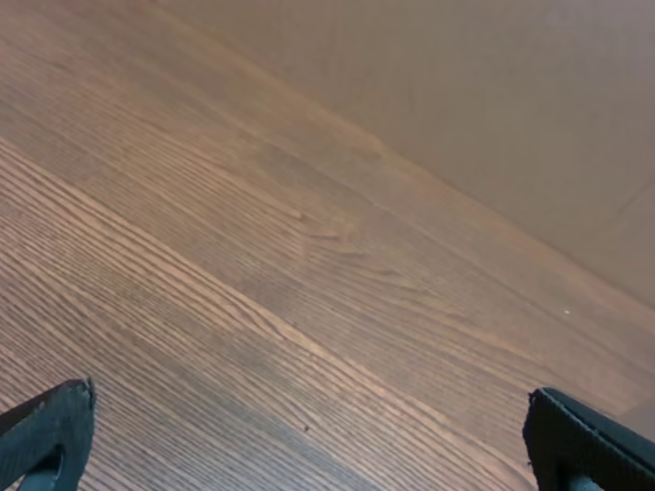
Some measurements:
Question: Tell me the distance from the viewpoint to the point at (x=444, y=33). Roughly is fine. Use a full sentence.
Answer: Seen from the camera, the point at (x=444, y=33) lies at a depth of 51 centimetres.

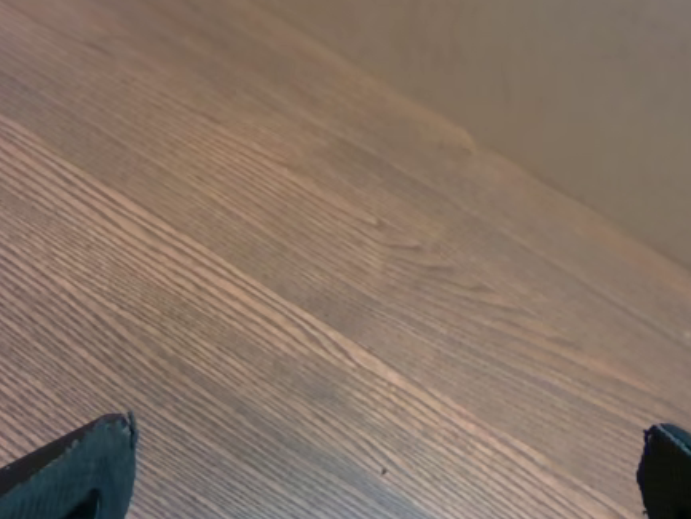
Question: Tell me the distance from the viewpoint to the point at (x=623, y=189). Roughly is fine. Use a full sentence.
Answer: Seen from the camera, the point at (x=623, y=189) lies at a depth of 54 centimetres.

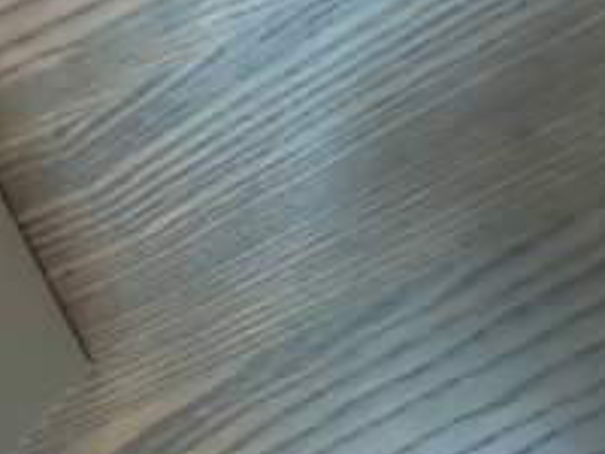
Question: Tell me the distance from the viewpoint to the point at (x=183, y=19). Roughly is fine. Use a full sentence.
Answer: Seen from the camera, the point at (x=183, y=19) lies at a depth of 29 centimetres.

